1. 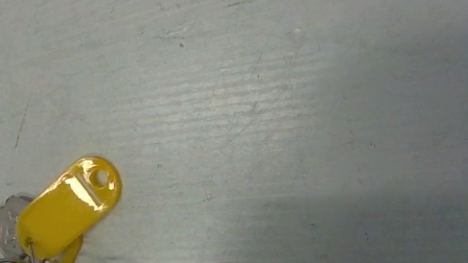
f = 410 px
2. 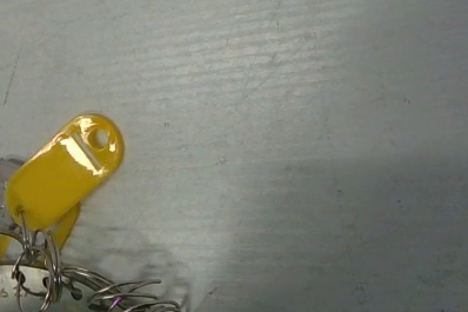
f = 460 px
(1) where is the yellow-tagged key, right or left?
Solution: Left
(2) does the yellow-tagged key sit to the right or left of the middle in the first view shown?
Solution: Left
